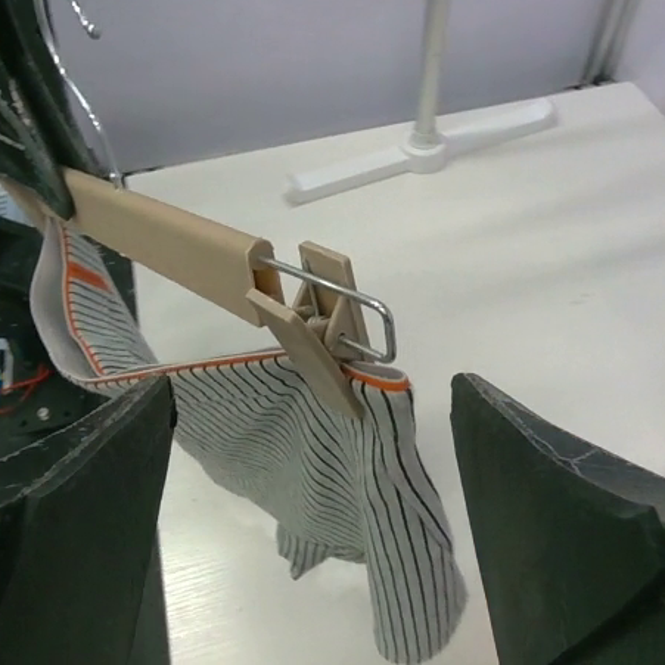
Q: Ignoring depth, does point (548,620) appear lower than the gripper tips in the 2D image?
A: Yes.
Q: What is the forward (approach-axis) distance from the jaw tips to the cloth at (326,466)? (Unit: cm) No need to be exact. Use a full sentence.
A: Along the gripper's pointing direction, the cloth lies ahead of the fingertips by 3 centimetres.
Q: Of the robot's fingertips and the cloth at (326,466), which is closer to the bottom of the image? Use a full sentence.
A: The cloth at (326,466) is closer to the bottom edge than the robot's fingertips.
